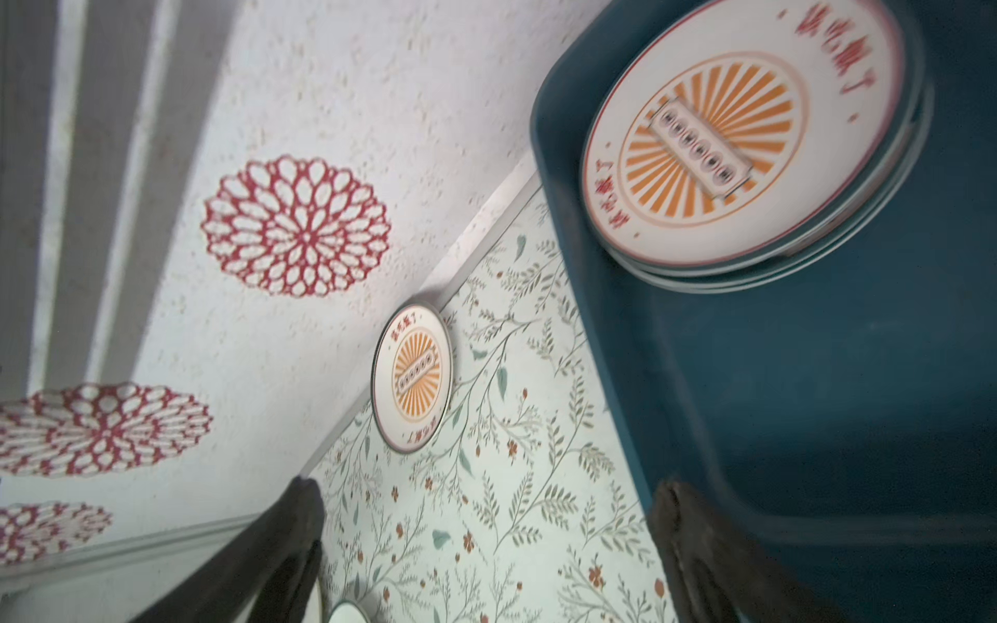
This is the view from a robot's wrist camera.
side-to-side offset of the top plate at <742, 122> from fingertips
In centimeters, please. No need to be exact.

I'd say 16 centimeters to the right.

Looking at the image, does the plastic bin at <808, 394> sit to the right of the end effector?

yes

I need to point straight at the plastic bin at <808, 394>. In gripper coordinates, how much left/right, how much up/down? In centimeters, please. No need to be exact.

You'd move 18 centimeters to the right and 5 centimeters down.

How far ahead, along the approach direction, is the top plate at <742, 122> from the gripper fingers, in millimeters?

About 178 millimeters along the axis.

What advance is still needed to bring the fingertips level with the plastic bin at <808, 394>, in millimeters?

Close to 91 millimeters.

